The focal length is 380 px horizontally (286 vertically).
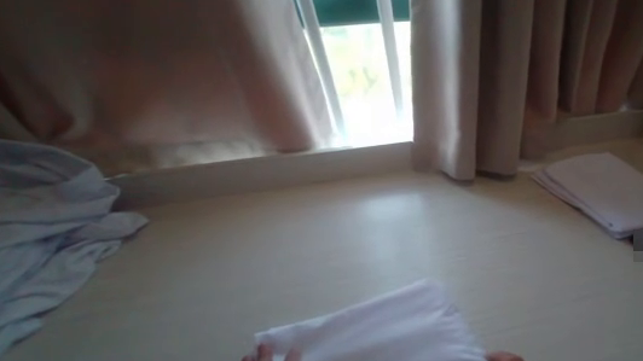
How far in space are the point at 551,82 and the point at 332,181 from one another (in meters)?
0.492

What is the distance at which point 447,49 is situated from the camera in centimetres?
57.3

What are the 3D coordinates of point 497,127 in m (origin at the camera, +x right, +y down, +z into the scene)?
(0.305, -0.127, 0.621)

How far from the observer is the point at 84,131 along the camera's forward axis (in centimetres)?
81.6

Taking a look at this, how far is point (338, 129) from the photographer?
34.19 inches

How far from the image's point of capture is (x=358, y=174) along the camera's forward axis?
31.38 inches

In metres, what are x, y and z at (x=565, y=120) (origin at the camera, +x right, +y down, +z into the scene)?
(0.486, -0.165, 0.680)

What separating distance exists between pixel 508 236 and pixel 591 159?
281 mm

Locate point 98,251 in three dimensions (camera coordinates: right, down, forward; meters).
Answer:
(-0.339, 0.153, 0.745)

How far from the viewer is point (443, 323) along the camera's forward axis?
42.2cm

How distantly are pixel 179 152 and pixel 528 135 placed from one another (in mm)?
703

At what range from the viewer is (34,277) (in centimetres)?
66.9

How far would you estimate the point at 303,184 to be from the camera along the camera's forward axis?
2.713 feet

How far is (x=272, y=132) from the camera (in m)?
0.790

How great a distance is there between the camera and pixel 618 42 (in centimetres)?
63.0
